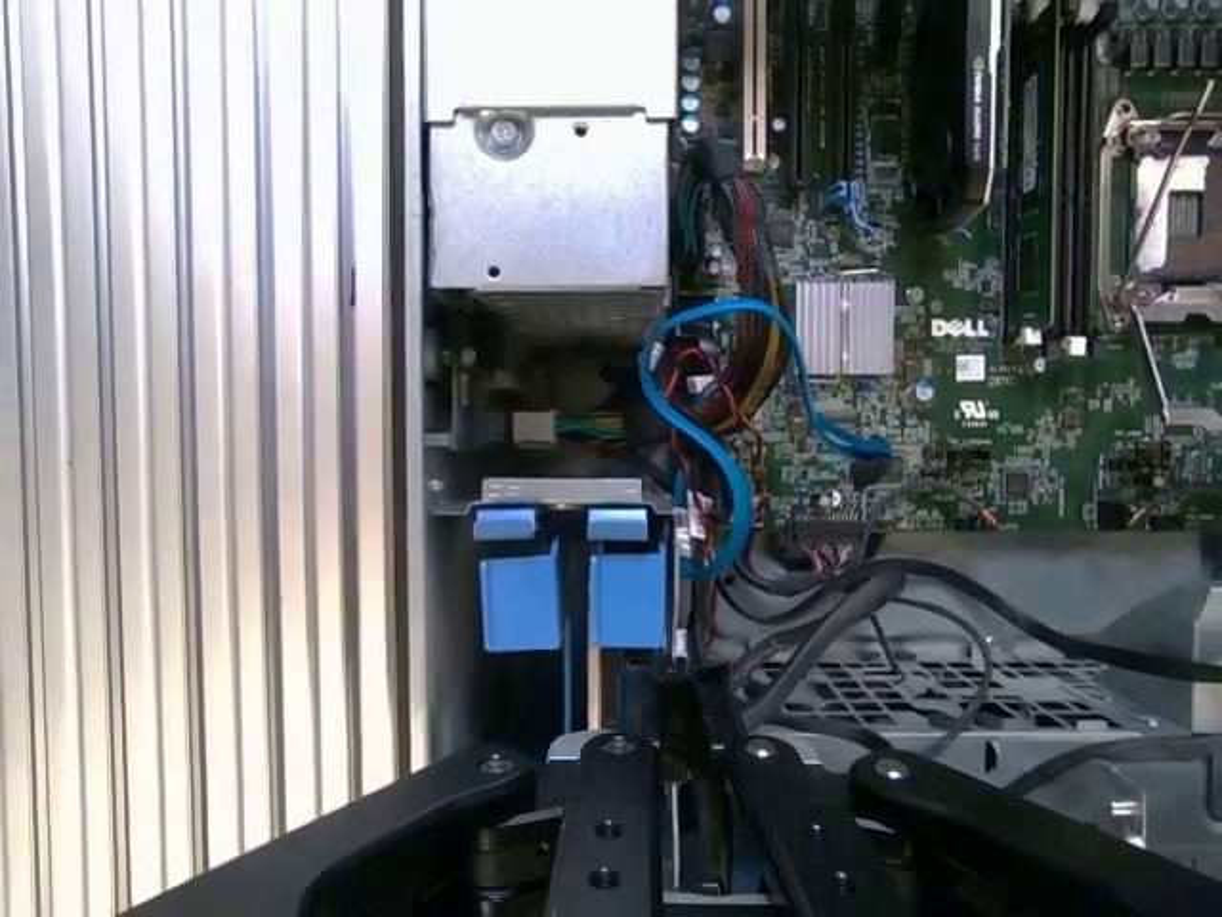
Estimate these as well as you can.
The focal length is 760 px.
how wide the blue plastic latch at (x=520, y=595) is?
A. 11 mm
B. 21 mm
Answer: B. 21 mm
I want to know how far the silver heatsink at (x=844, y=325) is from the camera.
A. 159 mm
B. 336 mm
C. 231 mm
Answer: B. 336 mm
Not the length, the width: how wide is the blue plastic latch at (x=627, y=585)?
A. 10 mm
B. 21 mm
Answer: B. 21 mm
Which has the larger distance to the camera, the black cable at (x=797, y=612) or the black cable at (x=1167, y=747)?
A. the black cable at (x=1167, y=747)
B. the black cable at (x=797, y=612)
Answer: B. the black cable at (x=797, y=612)
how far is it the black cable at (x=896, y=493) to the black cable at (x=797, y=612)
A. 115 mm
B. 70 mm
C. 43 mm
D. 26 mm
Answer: B. 70 mm
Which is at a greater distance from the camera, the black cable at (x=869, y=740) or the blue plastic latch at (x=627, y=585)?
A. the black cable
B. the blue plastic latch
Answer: A. the black cable
